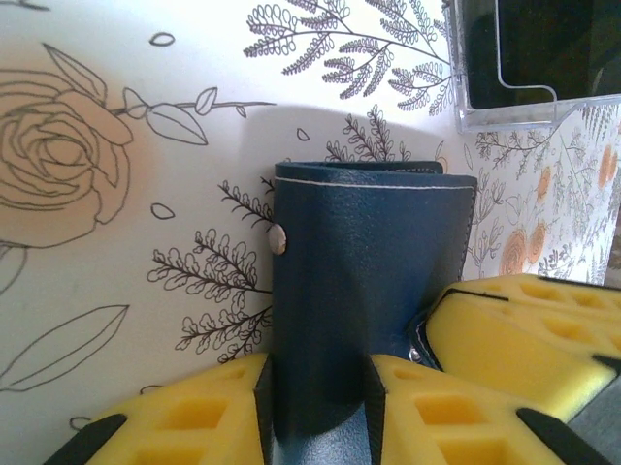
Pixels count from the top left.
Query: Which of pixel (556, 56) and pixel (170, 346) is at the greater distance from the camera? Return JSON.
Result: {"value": "pixel (556, 56)"}
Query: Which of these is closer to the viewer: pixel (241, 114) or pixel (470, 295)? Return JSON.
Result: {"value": "pixel (241, 114)"}
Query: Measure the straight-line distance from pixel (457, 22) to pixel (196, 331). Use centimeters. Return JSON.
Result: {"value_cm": 12.8}
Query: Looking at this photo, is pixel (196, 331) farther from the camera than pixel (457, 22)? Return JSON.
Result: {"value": false}
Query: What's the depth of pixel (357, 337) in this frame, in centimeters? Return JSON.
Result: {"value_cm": 8.9}
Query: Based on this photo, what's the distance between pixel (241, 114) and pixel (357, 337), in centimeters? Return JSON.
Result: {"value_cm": 5.6}
